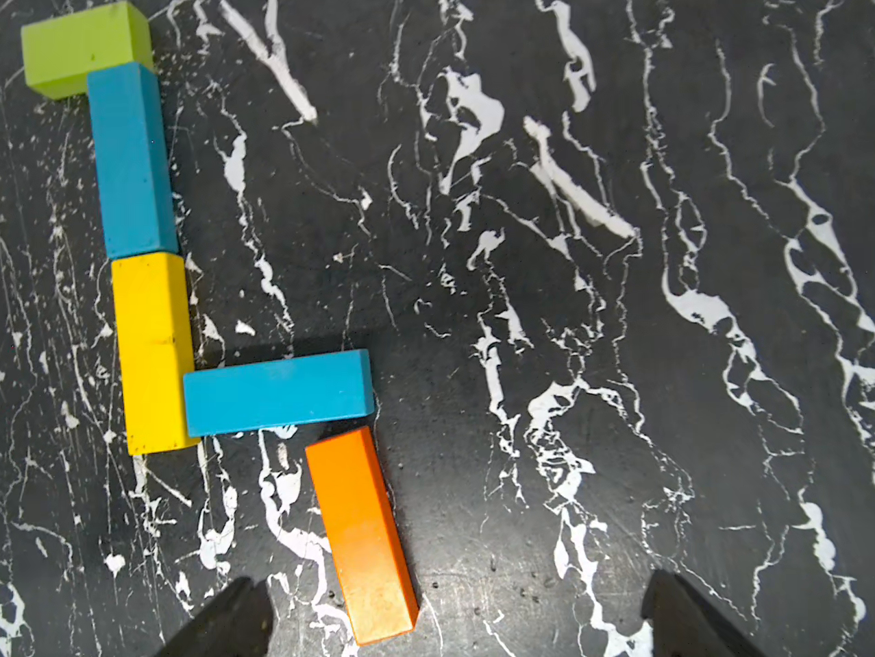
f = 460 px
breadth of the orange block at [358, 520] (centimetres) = 3
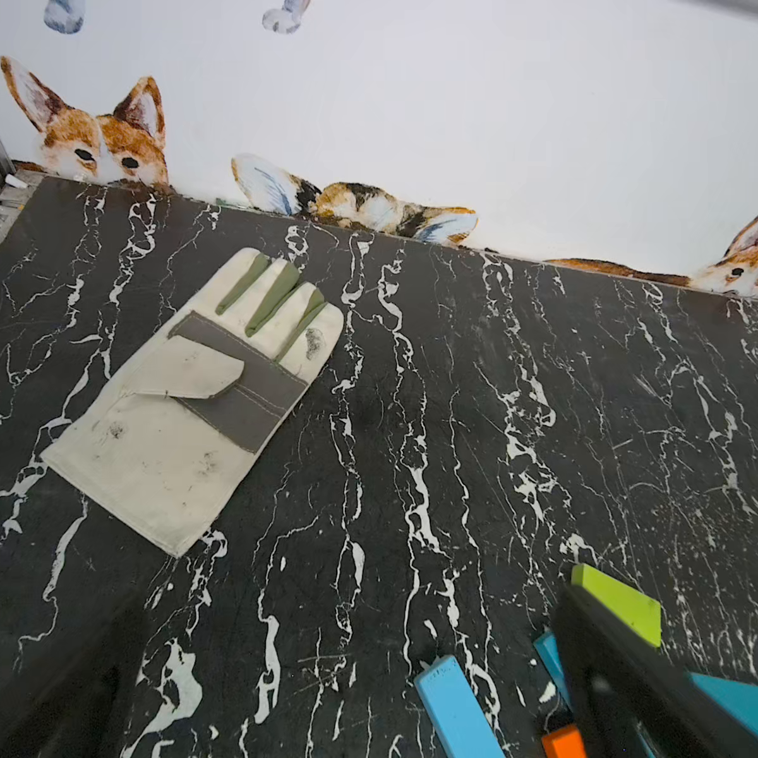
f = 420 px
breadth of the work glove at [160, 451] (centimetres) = 13
